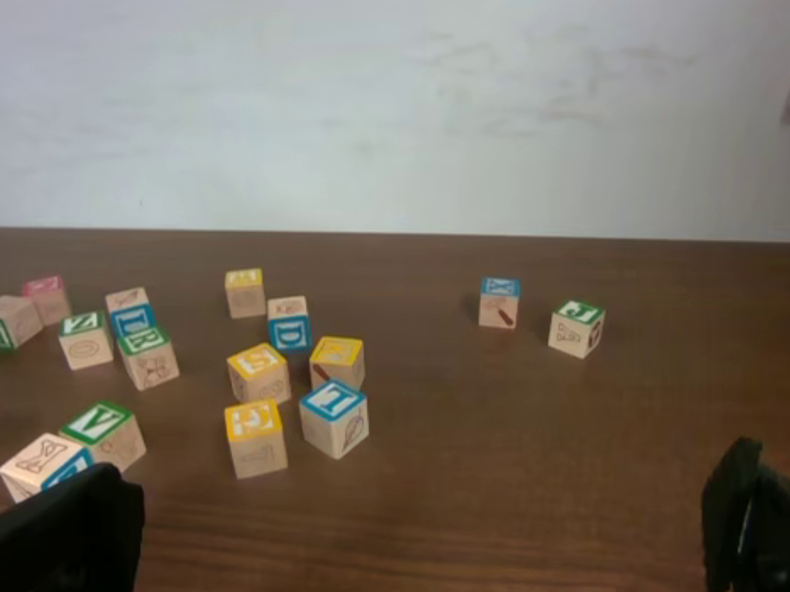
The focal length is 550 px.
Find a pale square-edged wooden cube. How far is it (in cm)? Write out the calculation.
Pixel: (254, 425)
Edge pixels: (249, 402), (263, 472)
Size in pixels = √((263 - 249)² + (472 - 402)²) = 71 px
Actual size ≈ 4.1 cm
Distance from the camera = focal length · actual size / size in pixels = 550 · 4.1 / 71 = 31.8 cm
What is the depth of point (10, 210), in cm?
65.9
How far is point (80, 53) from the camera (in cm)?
56.0
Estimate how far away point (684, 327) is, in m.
0.453
